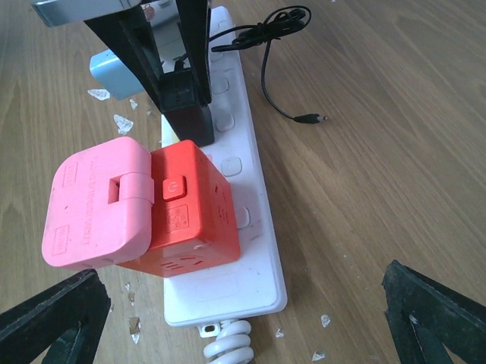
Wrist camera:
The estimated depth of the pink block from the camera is 14.2 centimetres.
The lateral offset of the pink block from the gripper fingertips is 7.0 centimetres to the left.
